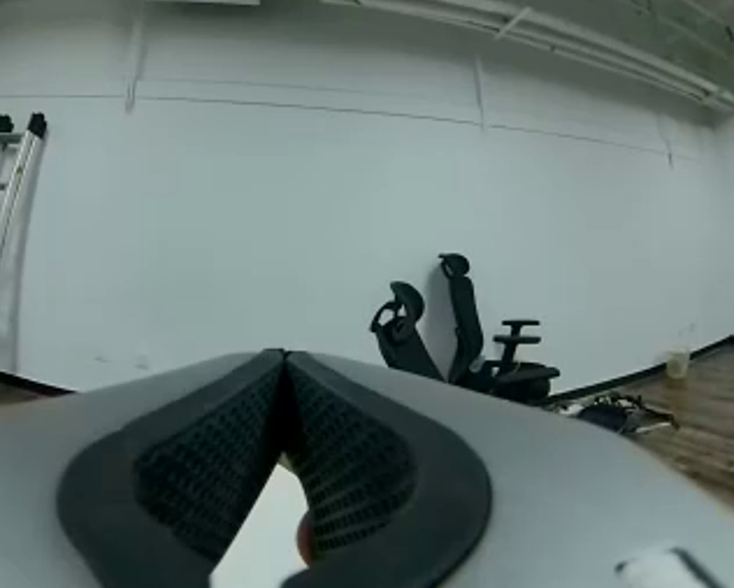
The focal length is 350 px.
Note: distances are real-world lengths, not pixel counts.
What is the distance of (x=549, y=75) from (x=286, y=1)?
142.5 cm

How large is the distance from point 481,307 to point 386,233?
0.522 m

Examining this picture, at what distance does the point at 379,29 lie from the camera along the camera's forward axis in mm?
1329

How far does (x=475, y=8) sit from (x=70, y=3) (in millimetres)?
1934

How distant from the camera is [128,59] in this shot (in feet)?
3.468

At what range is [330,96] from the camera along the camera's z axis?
1.308 m

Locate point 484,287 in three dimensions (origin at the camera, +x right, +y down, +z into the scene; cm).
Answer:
(50.1, -1.8, 152.8)

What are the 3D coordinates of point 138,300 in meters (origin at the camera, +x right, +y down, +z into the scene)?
(-0.856, 0.069, 1.182)

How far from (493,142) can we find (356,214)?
744 millimetres

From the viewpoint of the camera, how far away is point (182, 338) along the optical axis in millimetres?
1238

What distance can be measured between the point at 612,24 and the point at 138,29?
250.7cm

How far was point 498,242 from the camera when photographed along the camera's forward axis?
153.1 cm

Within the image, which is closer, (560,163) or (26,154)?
(26,154)

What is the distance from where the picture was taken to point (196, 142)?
3.895 feet

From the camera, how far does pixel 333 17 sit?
1.268m

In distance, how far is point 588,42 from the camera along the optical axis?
1282 millimetres

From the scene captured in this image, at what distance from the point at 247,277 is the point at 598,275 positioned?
1636mm

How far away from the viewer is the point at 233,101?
3.958ft

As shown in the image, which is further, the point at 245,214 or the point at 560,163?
the point at 560,163

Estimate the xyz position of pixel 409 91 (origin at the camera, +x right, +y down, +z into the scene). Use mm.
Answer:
(221, -880, 1391)
